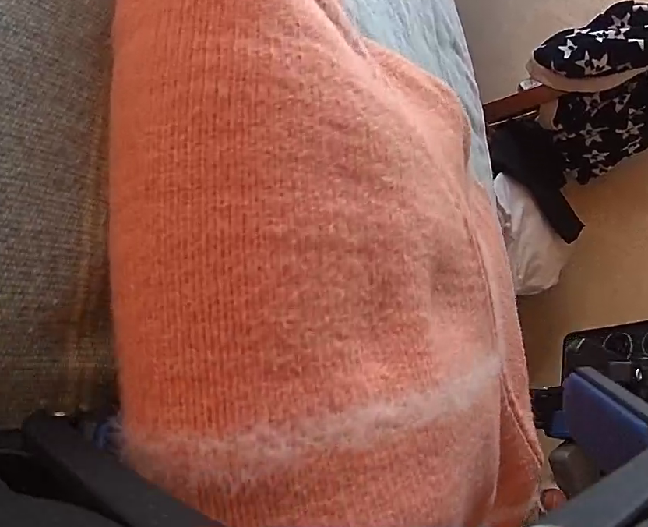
Work out how far the point at <620, 146> is from the camera's viewpoint. In cm, please. Round it.

124 cm

how far away is the point at <52, 447> from the point at <106, 382>
In cm, please. Round it.

3 cm

Is the camera closer to the point at <106, 382> than to the point at <626, 57>? (Y/N)

Y

Give the depth of the point at <290, 107> relative to the camera. In cm, please. Round it.

11 cm

Where along the depth axis is the point at <32, 73>, counting from the camera? In cm, please. Round it.

11 cm

How far is the point at <169, 233> from where the picture was taken? In cm, please. Round it.

10 cm

What distance separates the point at <626, 57> from the point at <32, 73>? In cm, please. Round it.

122 cm

